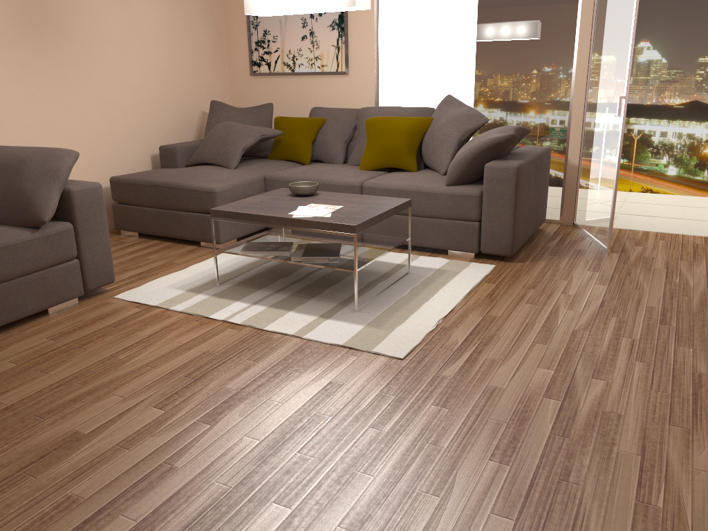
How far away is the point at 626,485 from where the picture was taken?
2.19 meters

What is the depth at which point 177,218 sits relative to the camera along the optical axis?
17.4ft

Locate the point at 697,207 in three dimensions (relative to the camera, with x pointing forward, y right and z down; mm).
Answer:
(6451, 3619, -607)

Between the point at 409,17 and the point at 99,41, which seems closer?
the point at 99,41

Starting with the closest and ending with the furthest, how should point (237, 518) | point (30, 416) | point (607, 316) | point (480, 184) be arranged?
point (237, 518)
point (30, 416)
point (607, 316)
point (480, 184)

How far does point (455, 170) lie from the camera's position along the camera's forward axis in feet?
15.6

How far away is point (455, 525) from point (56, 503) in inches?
54.5

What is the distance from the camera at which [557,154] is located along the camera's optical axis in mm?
5744

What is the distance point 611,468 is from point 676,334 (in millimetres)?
1459

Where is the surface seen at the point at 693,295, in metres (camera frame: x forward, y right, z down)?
(3.99, 2.21, 0.20)

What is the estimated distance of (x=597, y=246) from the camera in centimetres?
513

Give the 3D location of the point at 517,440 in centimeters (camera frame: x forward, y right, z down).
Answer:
(247, 66, 70)

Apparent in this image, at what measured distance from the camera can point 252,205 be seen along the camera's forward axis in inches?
166

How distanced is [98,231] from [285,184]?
1.83m

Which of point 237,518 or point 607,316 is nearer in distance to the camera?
point 237,518

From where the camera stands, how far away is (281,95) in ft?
22.7

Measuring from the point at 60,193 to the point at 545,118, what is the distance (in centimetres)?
417

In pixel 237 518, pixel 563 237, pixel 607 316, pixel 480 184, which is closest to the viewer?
pixel 237 518

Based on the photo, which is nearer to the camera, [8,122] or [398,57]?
[8,122]

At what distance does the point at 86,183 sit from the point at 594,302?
11.0 feet

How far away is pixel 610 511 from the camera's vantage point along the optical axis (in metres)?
2.07

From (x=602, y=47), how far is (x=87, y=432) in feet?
15.6

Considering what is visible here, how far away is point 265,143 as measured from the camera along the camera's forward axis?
6.29 meters
